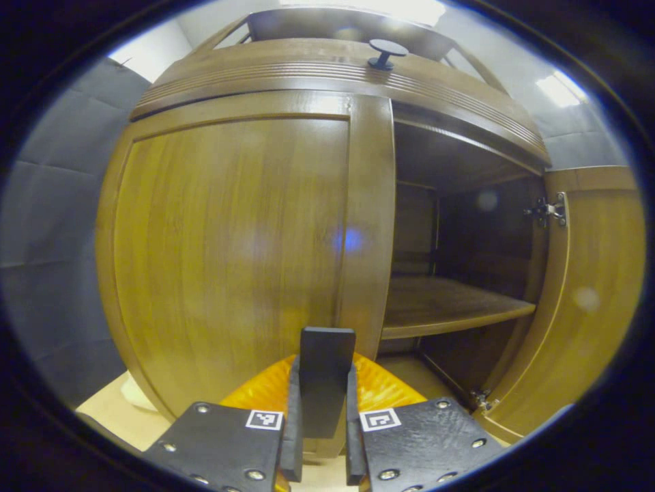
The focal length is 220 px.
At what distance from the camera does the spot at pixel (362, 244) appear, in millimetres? 114 millimetres.
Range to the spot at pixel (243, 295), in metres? 0.110 metres.
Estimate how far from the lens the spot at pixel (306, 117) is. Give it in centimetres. 10.7 centimetres.
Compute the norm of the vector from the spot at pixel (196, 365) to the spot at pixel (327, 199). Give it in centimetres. 15.2 centimetres.
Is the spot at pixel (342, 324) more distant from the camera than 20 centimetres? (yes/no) No.
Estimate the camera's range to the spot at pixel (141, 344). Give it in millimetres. 106 millimetres.
